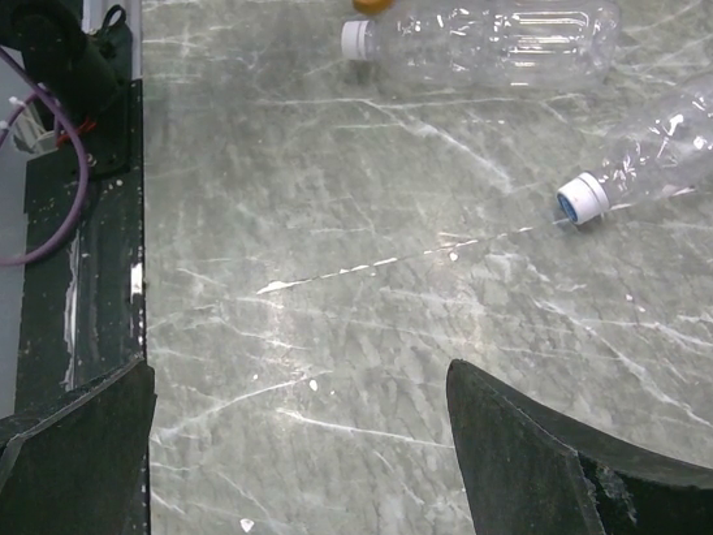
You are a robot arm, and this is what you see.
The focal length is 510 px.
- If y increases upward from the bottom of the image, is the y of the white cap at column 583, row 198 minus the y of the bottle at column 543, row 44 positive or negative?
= negative
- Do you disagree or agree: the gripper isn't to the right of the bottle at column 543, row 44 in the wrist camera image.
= agree
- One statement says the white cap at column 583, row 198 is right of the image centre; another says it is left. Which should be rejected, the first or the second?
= the second
